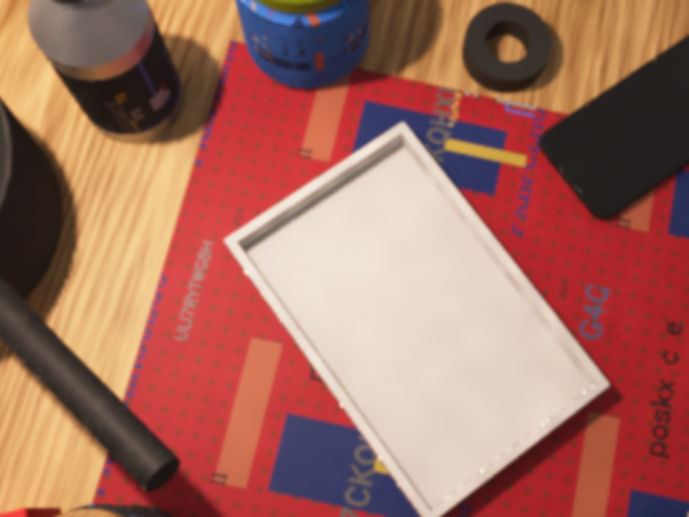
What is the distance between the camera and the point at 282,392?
1.828ft

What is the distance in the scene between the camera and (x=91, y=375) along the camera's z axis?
45.4cm

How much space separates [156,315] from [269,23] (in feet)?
0.651

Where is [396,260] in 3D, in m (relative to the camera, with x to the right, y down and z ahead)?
(0.035, 0.001, 0.577)

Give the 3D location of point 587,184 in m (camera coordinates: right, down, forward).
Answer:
(0.166, -0.050, 0.585)

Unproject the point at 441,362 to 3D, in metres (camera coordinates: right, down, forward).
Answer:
(0.063, 0.067, 0.557)

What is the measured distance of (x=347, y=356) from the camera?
560 millimetres

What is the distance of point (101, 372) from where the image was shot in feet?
1.850

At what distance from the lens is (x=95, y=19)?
493 mm

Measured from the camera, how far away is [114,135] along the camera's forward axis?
0.598m

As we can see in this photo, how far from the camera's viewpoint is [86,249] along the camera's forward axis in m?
0.587

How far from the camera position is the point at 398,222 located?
23.03 inches

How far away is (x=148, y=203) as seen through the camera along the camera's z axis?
59.6 centimetres
